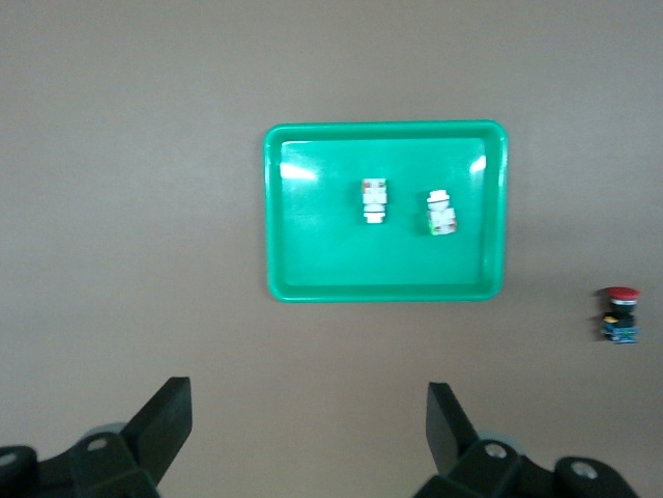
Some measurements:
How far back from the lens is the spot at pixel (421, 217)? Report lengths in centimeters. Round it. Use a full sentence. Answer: The spot at pixel (421, 217) is at a depth of 59 centimeters.
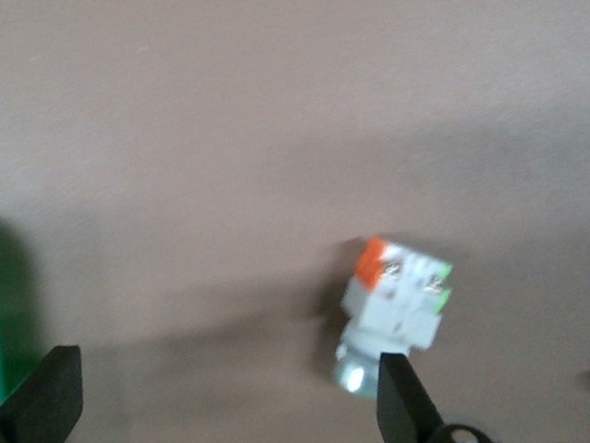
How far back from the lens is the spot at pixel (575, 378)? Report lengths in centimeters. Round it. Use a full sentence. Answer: The spot at pixel (575, 378) is at a depth of 25 centimeters.
